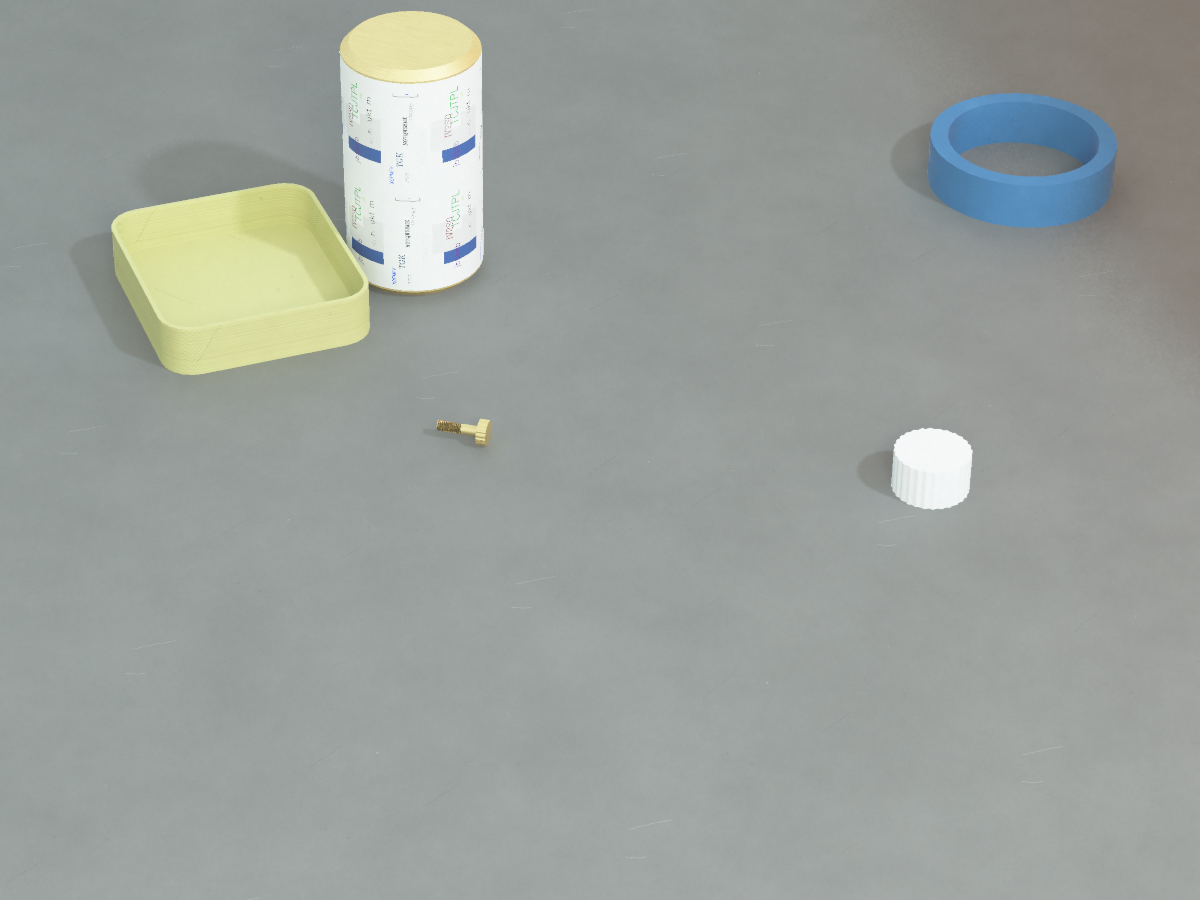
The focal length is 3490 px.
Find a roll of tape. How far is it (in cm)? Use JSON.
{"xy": [1021, 192], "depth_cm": 171.7}
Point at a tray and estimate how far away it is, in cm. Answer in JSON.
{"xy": [240, 278], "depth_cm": 167.5}
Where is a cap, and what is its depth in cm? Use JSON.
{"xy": [931, 468], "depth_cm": 152.2}
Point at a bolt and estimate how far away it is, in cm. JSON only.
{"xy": [469, 430], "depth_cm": 156.4}
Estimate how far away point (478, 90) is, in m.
1.63
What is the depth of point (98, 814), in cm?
135.7
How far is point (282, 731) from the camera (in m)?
1.40
